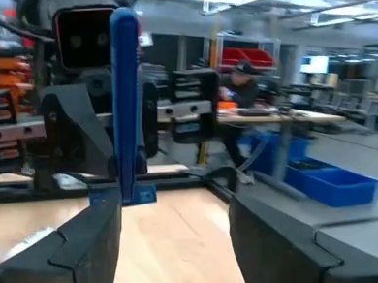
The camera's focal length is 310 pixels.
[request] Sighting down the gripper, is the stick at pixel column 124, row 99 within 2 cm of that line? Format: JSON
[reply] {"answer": false}
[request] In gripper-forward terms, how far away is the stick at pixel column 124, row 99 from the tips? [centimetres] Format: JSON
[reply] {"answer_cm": 2.4}
